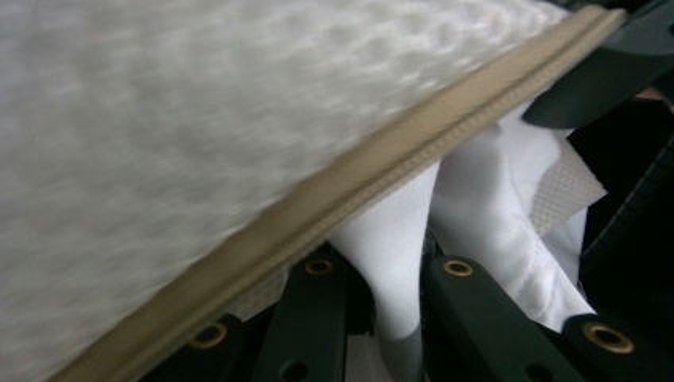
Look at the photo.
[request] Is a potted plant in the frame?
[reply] nope
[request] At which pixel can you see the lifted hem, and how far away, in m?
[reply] (358, 185), 0.059 metres
